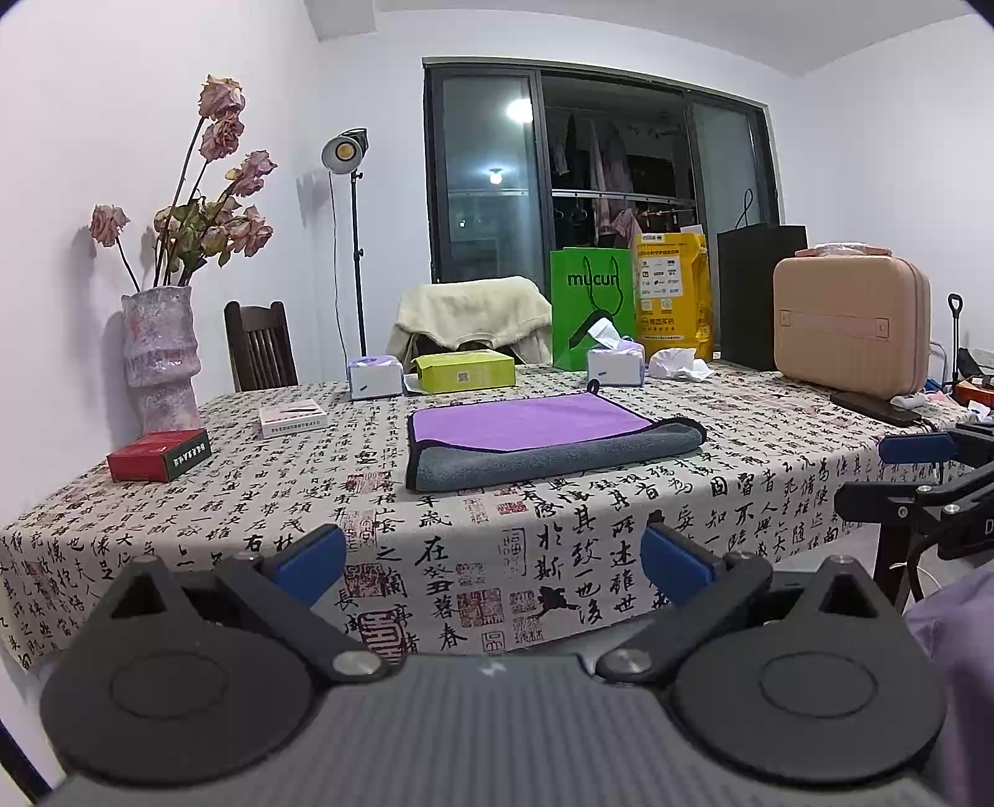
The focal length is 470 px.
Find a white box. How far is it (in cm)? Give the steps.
Position in the image: (374, 377)
Edge pixels: (348, 380), (402, 373)
Size in the image = sqrt((402 - 348)^2 + (380 - 373)^2) = 54 px
Physical size ≈ 9.8 cm
Depth = focal length * physical size / size in the image = 470 * 9.8 / 54 = 85.3 cm
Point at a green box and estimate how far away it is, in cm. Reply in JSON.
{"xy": [591, 281], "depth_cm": 96.8}
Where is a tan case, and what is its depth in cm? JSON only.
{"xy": [850, 318], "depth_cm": 58.1}
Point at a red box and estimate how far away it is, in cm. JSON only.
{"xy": [156, 458], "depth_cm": 42.0}
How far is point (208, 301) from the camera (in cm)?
95.4
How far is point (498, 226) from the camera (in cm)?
243.1
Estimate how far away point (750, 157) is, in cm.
249.9
